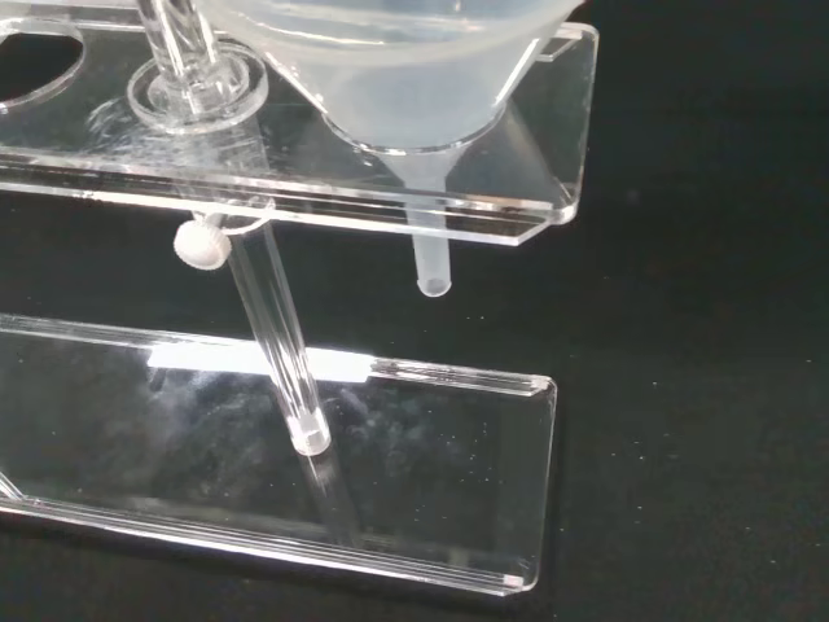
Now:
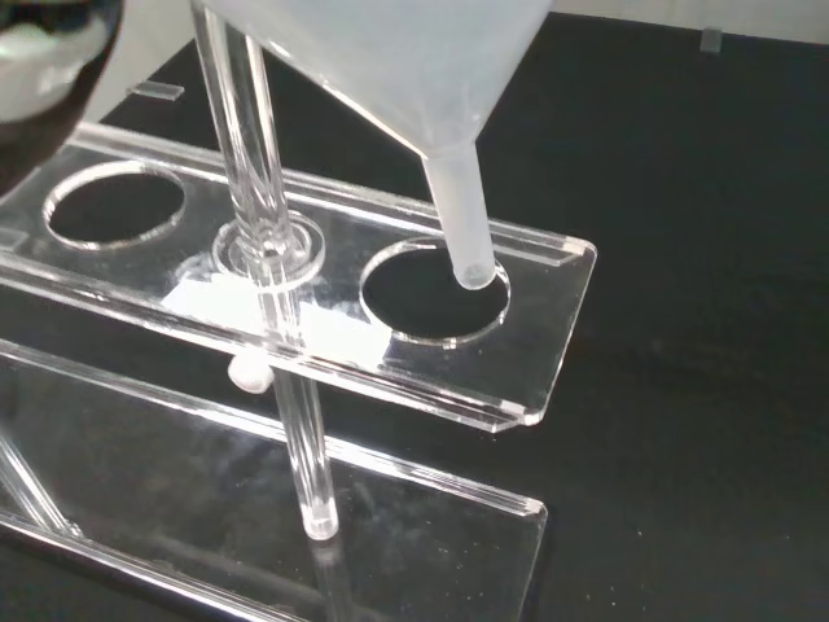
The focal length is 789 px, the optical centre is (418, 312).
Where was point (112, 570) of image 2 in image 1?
[81, 527]
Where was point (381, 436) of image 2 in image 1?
[360, 339]
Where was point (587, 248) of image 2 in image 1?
[585, 31]
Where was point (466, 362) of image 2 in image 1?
[469, 166]
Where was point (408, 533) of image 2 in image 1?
[409, 432]
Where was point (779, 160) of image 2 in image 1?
[728, 0]
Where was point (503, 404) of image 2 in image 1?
[525, 204]
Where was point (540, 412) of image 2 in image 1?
[573, 205]
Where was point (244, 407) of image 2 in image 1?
[201, 333]
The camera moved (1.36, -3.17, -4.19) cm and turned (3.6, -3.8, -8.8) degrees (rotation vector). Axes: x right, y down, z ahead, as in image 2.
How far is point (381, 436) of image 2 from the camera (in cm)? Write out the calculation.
Match in image 1: (360, 339)
Lens distortion: small
With the camera's turn undone = (360, 339) rotated by (-3.6, 3.8, 8.8) degrees = (405, 383)
Shift in y = 383 - 436 = -53 px
Pixels from centre = 383 - 312 = 71 px
Depth = (focal length × move down - pixels from centre × move ahead) / shift = (789 × (-3.17) - 71 × (-4.19)) / (-53) = (-2501.13 - (-297.49)) / (-53) = -2203.64 / (-53) = 41.6 cm
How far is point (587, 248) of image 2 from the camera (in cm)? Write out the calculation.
Match in image 1: (585, 31)
Lens distortion: small
With the camera's turn undone = (585, 31) rotated by (-3.6, 3.8, 8.8) degrees = (674, 114)
Shift in y = 114 - 248 = -134 px
Pixels from centre = 114 - 312 = -198 px
Depth = (focal length × move down - pixels from centre × move ahead) / shift = (789 × (-3.17) - (-198) × (-4.19)) / (-134) = (-2501.13 - 829.62) / (-134) = -3330.75 / (-134) = 24.9 cm
